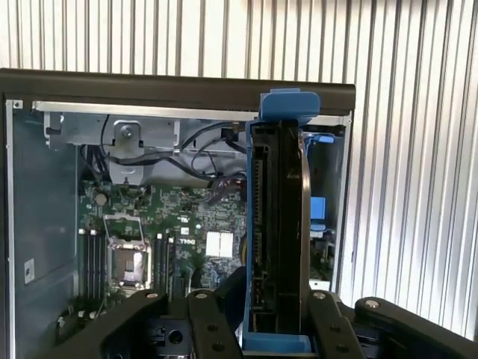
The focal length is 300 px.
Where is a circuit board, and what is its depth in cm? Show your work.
Pixel: (172, 213)
Opposite edges: (79, 227), (240, 241)
Apparent size = √((240 - 79)² + (241 - 227)²) = 162 px
Real size ≈ 27.9 cm
Depth = focal length × real size / apparent size = 300 × 27.9 / 162 = 51.7 cm
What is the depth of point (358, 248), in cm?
50.0
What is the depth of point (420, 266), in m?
0.50
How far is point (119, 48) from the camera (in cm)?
50.1
